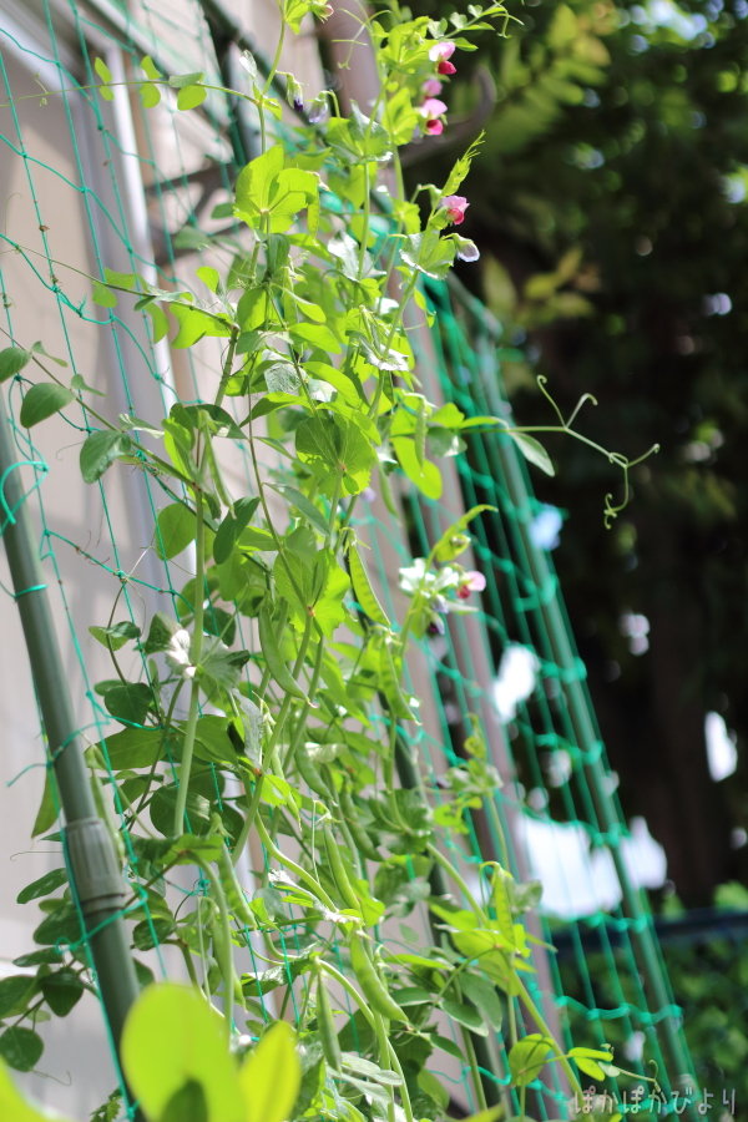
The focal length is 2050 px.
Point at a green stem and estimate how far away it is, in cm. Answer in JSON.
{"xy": [196, 662], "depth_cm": 145.0}
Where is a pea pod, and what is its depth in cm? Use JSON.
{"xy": [327, 1026], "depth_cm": 134.2}
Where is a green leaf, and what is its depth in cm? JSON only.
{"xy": [273, 191], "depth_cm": 154.1}
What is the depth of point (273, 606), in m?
1.58
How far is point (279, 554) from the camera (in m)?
1.53
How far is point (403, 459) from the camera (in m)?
1.82
